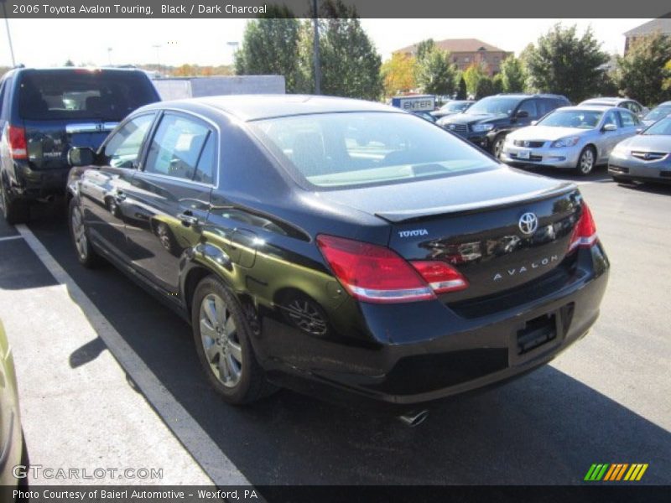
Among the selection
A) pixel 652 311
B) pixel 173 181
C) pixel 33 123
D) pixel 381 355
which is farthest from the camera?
pixel 33 123

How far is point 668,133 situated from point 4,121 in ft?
35.3

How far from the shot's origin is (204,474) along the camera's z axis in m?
2.61

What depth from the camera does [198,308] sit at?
328cm

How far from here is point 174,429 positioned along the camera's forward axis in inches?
116

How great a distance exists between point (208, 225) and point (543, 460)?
6.76 feet

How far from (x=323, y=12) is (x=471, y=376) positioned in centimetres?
3370

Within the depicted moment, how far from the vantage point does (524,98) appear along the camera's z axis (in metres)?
15.5

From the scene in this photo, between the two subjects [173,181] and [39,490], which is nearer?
[39,490]

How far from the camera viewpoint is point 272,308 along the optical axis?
2.61 metres

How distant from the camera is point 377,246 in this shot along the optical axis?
2260mm

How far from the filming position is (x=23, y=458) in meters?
2.35

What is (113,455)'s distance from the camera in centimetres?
276

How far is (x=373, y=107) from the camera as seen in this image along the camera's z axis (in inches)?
152

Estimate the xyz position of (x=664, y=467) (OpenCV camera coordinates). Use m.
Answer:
(1.53, 1.01, 2.62)

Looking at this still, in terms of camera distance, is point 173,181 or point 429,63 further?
point 429,63

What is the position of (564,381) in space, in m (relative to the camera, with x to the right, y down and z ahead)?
(1.38, 0.79, 3.39)

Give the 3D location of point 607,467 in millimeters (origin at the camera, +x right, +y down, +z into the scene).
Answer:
(1269, 1007, 2621)

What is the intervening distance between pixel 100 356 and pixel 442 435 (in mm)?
2309

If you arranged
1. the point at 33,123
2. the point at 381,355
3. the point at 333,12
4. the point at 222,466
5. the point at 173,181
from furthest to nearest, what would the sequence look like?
the point at 333,12 → the point at 33,123 → the point at 173,181 → the point at 222,466 → the point at 381,355

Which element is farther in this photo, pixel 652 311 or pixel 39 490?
pixel 652 311

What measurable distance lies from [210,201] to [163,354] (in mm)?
1288

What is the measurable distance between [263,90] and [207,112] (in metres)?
27.9
